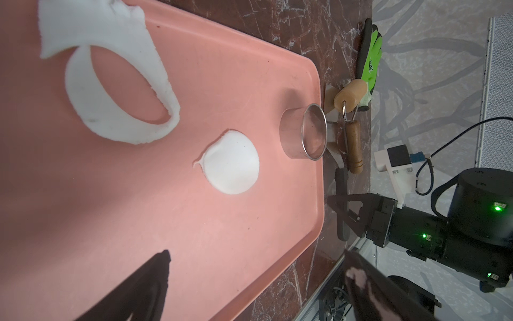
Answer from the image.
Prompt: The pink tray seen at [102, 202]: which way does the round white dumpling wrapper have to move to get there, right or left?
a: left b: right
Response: a

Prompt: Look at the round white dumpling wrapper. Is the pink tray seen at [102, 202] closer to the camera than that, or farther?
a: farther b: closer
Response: b

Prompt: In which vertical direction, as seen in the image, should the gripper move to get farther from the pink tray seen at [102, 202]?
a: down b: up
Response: a

